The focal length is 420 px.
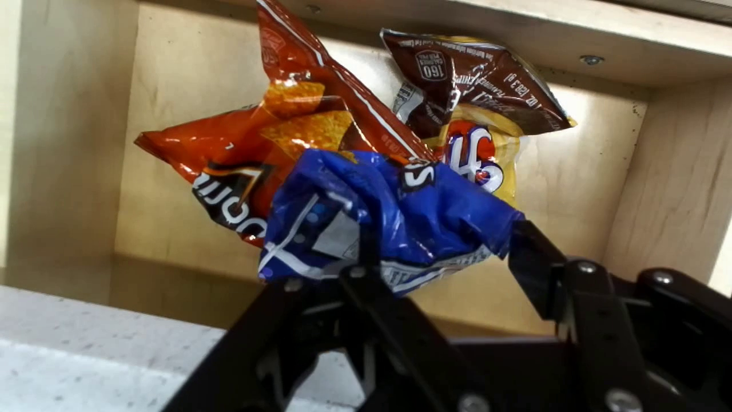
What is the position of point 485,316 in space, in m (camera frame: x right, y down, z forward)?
(0.084, 0.079, 0.301)

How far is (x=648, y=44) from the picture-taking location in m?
0.19

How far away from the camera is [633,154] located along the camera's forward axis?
11.00 inches

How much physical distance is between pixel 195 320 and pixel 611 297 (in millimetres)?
282

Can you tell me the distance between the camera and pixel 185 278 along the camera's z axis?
306mm

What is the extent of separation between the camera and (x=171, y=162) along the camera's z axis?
233 millimetres

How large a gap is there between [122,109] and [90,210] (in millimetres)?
71

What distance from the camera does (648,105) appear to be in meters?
0.27

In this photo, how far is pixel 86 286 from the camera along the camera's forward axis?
0.28 meters

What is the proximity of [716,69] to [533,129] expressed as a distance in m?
0.09

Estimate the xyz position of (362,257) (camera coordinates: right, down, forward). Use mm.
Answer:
(-2, 17, 136)

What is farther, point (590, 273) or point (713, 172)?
point (713, 172)

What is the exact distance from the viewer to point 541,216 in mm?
290

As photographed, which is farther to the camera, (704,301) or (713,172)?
(713,172)

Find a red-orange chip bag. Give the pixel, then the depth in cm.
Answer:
(246, 149), 21.9 cm

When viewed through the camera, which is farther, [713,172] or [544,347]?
[713,172]

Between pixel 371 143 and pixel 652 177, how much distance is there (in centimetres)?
17.8

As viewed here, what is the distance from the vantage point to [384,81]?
0.28 meters

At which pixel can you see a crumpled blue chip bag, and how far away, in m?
(412, 212), 0.171 m
